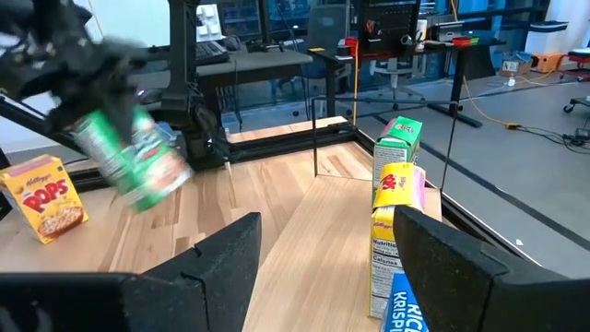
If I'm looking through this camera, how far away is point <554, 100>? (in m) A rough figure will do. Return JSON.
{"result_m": 3.5}
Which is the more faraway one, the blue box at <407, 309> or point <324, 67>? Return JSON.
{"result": "point <324, 67>"}
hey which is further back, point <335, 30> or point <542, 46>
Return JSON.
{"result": "point <542, 46>"}
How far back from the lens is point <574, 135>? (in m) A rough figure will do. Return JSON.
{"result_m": 2.7}
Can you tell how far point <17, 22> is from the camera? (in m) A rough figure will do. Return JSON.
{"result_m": 0.3}
